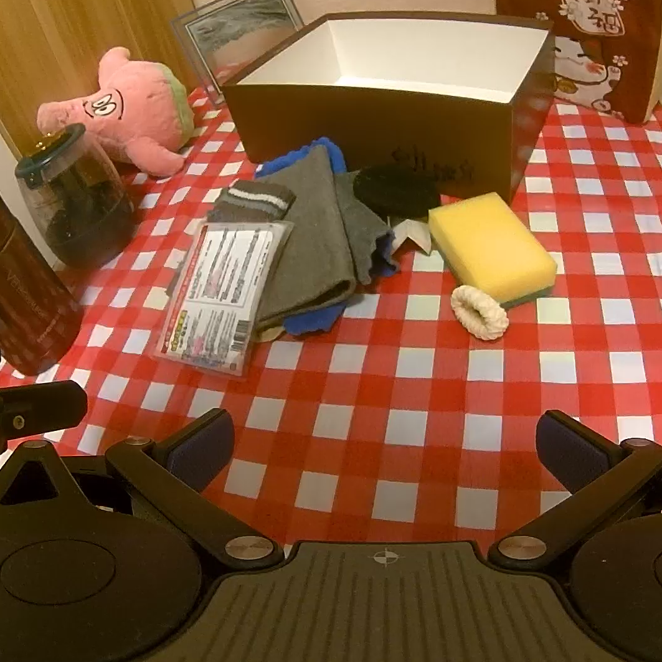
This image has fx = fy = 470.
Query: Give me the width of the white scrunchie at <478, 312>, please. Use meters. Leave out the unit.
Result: 0.050
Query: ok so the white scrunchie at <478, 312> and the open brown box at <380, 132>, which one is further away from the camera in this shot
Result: open brown box
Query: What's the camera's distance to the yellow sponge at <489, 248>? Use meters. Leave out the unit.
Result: 0.370
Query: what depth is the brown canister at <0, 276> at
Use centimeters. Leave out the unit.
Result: 32.7
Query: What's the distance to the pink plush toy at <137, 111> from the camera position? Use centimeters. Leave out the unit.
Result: 52.4
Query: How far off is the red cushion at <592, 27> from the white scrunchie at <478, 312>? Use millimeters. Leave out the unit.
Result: 398
